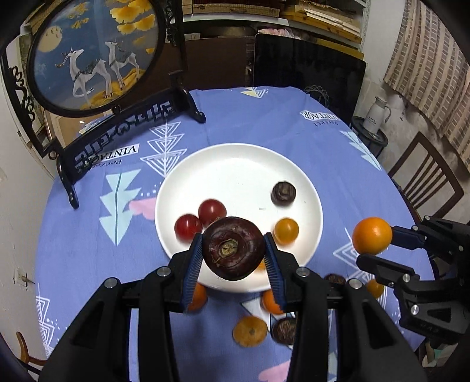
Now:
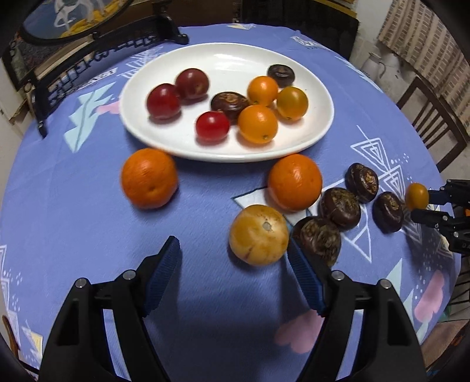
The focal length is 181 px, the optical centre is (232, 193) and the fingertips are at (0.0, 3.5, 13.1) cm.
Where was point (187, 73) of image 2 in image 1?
[208, 205]
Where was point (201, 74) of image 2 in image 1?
[220, 207]
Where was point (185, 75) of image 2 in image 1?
[207, 208]
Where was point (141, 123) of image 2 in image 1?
[174, 245]
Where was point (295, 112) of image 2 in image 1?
[288, 240]
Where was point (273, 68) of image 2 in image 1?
[278, 186]
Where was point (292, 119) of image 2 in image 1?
[286, 244]
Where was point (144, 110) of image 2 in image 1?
[175, 234]
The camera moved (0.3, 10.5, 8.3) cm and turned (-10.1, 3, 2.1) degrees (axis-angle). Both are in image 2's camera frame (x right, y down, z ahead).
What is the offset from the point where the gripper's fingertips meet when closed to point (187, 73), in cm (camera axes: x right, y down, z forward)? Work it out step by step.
In image 1: (208, 205)
Lens distortion: too large to triangulate
Estimated depth ≈ 15.9 cm
Right of the camera ≈ -4.8 cm
Down from the camera ≈ -12.9 cm
Offset = (right, down, depth) - fingertips = (-4.8, -12.9, 15.9) - (0.0, 3.5, 13.1) = (-4.8, -16.4, 2.8) cm
Would the fingertips close on that exact spot? no
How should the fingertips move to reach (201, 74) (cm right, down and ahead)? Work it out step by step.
In image 1: (220, 207)
Lens distortion: too large to triangulate
Estimated depth ≈ 16.3 cm
Right of the camera ≈ -3.4 cm
Down from the camera ≈ -12.8 cm
Offset = (right, down, depth) - fingertips = (-3.4, -12.8, 16.3) - (0.0, 3.5, 13.1) = (-3.4, -16.3, 3.2) cm
Would the fingertips close on that exact spot? no
